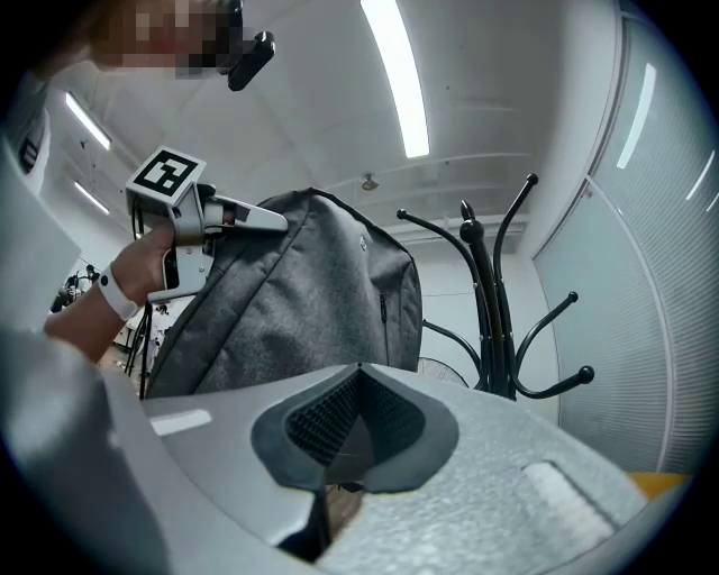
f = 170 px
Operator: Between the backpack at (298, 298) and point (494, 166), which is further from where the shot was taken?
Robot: Point (494, 166)
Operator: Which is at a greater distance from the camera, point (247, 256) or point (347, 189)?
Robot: Point (347, 189)
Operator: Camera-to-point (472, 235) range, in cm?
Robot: About 12.6 cm
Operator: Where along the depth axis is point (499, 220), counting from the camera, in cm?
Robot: About 139.1 cm
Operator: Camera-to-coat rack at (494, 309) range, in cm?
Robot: About 16.0 cm
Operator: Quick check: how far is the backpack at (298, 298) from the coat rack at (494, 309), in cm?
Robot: About 21.9 cm
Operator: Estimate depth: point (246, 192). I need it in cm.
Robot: About 228.3 cm
